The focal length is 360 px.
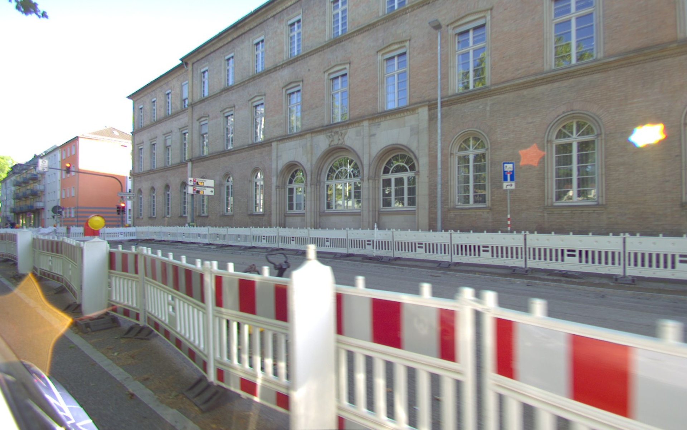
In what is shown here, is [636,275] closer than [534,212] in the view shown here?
Yes

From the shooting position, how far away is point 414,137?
1459 cm

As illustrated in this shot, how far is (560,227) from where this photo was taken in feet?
36.7

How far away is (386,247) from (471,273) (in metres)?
5.90

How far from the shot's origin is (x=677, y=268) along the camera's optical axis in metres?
7.94

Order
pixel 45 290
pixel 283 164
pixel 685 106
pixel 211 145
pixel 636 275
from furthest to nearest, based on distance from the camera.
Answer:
pixel 211 145, pixel 283 164, pixel 685 106, pixel 636 275, pixel 45 290

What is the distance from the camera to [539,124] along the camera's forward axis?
1161 centimetres

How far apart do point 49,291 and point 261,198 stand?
1472cm

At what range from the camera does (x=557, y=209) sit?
11.2 metres

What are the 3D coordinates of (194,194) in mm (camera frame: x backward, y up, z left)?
(-23306, 1260, 9405)

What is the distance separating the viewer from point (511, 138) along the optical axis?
12.1 meters

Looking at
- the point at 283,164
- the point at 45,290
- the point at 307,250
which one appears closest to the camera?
the point at 45,290

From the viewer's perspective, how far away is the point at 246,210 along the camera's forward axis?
73.3 feet

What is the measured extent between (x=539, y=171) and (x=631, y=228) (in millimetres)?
2881

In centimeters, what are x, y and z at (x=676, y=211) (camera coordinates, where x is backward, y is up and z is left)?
(-945, 5, -895)

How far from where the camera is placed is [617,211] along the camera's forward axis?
10256 mm

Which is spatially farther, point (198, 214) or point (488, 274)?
point (198, 214)

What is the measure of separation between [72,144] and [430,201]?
5352 centimetres

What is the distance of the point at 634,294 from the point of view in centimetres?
775

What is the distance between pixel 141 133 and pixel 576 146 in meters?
35.5

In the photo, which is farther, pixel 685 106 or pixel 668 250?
pixel 685 106

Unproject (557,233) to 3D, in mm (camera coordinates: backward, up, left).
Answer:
(-11254, -603, -6919)

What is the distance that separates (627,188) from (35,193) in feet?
249
